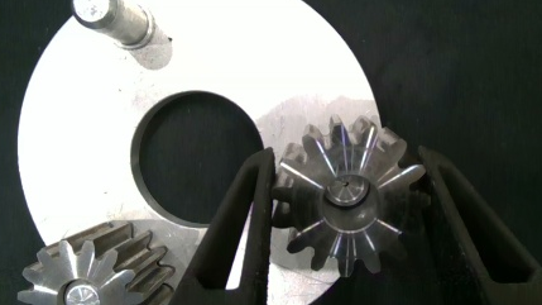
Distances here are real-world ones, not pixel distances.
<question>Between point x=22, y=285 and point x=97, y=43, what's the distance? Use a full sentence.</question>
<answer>The direct distance between point x=22, y=285 and point x=97, y=43 works out to 10.3cm.</answer>
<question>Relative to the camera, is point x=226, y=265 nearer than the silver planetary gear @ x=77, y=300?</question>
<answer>Yep.</answer>
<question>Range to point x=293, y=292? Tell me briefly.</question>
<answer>Point x=293, y=292 sits 15.3cm from the camera.</answer>
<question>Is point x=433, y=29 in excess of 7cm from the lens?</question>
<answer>Yep.</answer>
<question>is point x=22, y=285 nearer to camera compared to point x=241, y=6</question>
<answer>Nope.</answer>
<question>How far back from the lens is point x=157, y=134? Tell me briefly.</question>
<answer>Point x=157, y=134 appears at a camera distance of 16.3cm.</answer>
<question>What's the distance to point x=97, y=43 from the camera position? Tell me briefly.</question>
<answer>From the lens, point x=97, y=43 is about 15.5cm away.</answer>
